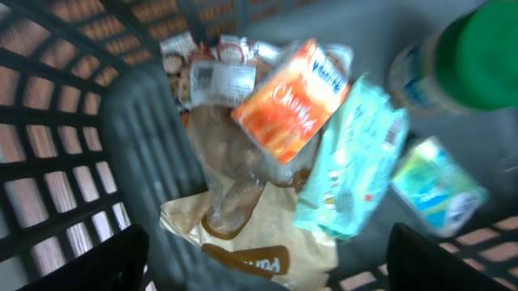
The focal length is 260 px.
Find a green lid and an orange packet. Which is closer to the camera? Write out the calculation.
Green lid: pixel (477, 47), depth ≈ 15.4 cm
Orange packet: pixel (281, 116), depth ≈ 18.3 cm
Depths: 15.4 < 18.3
Closer: green lid
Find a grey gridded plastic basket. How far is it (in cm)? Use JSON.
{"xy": [79, 53], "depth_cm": 16.6}
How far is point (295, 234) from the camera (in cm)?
20.4
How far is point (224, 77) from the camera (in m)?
0.189
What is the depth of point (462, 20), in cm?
16.0
